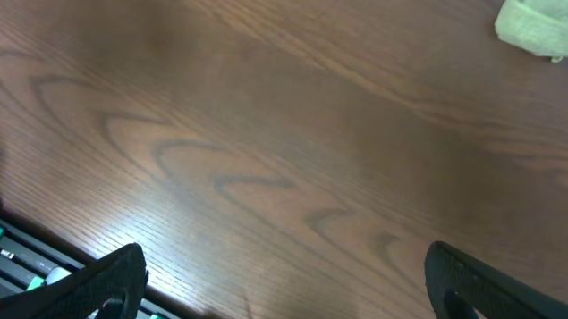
[request] Work out how far point 472,175 is from the camera's viewpoint. (Unit: millimeters) Digits only.
[reply] 418
[request] Camera-to-point 407,299 range (millimeters)? Digits only.
[reply] 374
[request] What depth does the camera see point 278,74 at (millimeters)? Digits only.
[reply] 437
